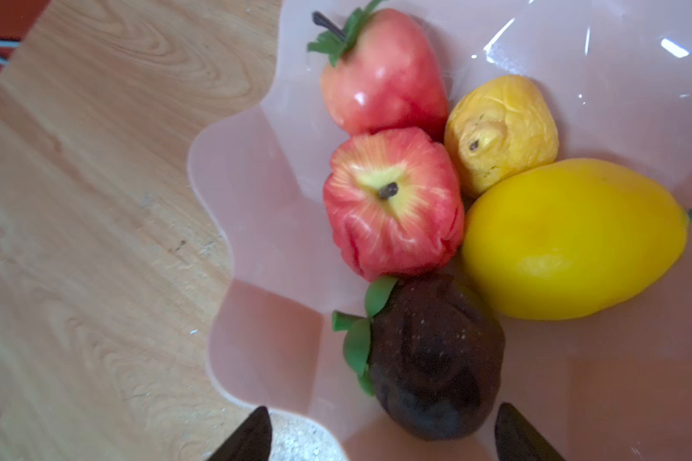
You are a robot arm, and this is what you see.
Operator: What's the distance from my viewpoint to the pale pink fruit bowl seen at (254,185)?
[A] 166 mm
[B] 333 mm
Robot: A
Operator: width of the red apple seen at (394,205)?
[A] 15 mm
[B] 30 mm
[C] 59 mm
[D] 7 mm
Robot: C
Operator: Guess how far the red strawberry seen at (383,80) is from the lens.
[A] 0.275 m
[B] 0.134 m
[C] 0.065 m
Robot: B
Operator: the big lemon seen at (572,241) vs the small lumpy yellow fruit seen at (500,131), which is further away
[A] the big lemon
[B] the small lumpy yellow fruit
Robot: B
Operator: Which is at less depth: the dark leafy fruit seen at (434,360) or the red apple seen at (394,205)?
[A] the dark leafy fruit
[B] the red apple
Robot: A
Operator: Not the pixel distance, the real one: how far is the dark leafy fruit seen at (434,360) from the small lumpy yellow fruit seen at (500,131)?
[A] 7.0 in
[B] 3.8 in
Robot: B
